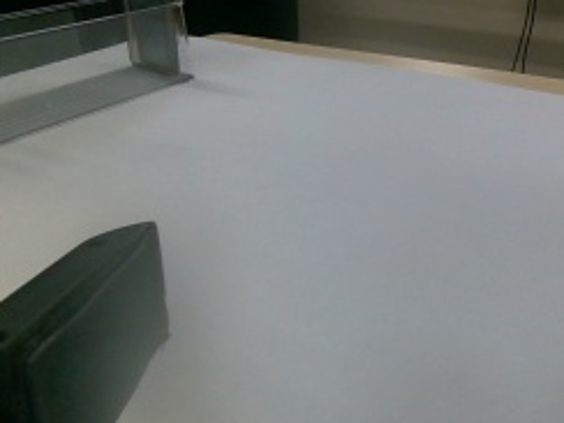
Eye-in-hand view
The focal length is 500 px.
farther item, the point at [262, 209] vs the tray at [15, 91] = The tray at [15, 91]
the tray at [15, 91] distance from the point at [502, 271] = 37 centimetres
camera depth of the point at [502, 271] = 22 centimetres
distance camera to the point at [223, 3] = 129 centimetres
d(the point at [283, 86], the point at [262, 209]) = 22 centimetres
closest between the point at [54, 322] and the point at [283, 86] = The point at [54, 322]
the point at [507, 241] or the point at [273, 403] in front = The point at [273, 403]
